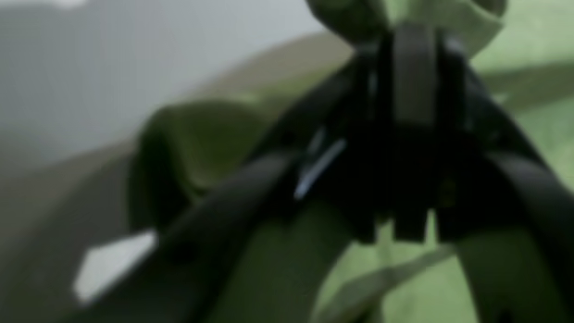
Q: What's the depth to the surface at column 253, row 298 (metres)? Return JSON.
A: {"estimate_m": 0.073}
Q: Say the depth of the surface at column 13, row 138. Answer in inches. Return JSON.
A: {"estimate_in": 6.3}
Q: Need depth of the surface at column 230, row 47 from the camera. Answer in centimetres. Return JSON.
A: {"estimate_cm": 17.4}
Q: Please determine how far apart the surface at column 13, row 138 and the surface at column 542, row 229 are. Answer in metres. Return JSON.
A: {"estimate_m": 0.147}
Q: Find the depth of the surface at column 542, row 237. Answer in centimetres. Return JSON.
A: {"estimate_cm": 6.2}
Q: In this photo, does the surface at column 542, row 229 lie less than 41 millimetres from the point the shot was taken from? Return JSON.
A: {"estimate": false}
